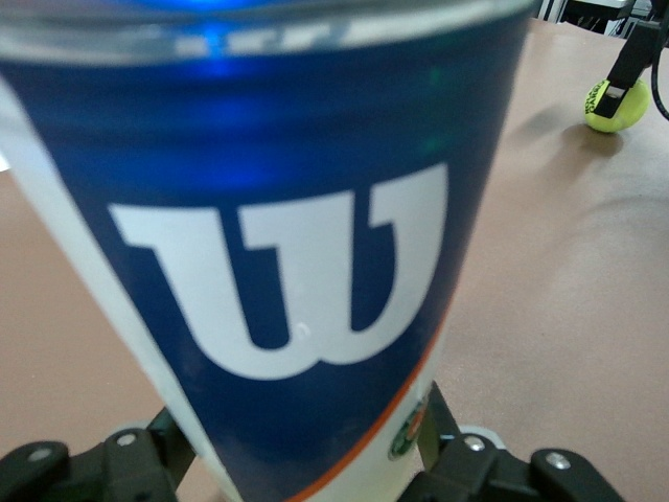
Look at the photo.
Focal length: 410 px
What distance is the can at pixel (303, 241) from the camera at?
It's 7.7 centimeters away.
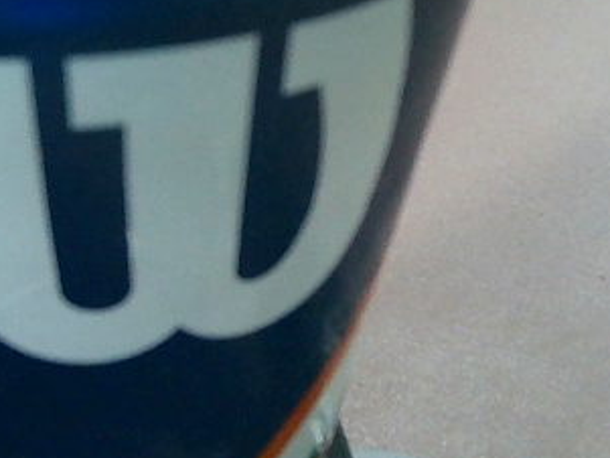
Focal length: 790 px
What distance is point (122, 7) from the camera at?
It's 6.1 centimeters away.
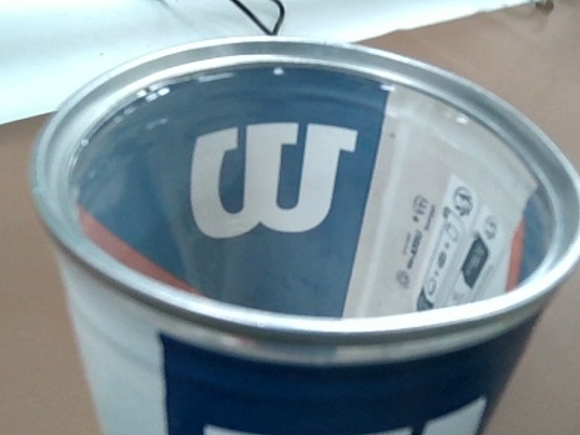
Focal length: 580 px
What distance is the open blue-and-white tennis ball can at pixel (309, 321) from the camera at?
It's 6.0 centimeters away.
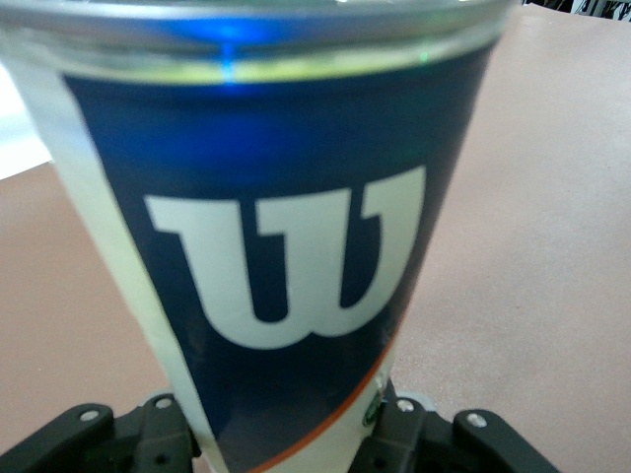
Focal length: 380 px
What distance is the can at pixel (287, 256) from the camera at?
It's 5.8 centimeters away.
